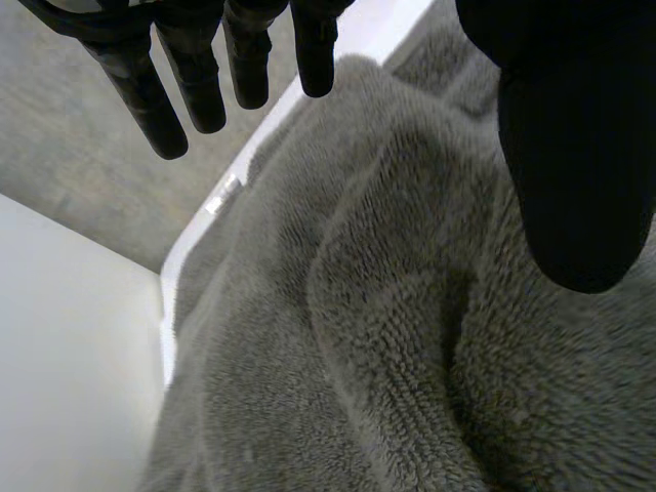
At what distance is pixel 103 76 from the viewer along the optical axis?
46.5cm

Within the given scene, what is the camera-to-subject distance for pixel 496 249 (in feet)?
0.40

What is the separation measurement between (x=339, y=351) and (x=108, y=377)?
251mm

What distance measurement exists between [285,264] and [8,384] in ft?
0.67

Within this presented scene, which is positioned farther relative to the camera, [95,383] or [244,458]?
[95,383]

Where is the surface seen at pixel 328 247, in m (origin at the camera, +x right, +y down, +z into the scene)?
(0.000, -0.001, 0.179)

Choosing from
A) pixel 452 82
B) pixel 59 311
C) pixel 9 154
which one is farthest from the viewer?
pixel 9 154

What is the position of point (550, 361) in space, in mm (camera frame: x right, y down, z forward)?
(57, 29, 103)

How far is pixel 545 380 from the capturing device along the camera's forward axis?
0.10 meters

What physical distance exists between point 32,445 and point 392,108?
0.899ft

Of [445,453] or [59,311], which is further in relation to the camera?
[59,311]

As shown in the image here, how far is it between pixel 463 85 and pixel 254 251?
0.14m

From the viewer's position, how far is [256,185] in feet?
0.95

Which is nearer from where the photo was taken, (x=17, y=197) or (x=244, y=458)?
(x=244, y=458)

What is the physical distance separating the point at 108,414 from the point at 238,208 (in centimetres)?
17.6

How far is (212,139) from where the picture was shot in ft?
1.76

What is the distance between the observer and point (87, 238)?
492 mm

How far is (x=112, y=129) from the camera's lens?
1.596 feet

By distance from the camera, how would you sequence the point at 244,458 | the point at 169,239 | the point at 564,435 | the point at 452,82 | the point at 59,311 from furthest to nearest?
the point at 169,239 > the point at 59,311 > the point at 452,82 > the point at 244,458 > the point at 564,435

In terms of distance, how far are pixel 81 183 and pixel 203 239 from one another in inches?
9.42

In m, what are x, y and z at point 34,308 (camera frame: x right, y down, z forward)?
(-0.244, 0.049, 0.330)

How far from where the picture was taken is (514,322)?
11.0 cm

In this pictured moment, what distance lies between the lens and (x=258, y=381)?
17.7 centimetres
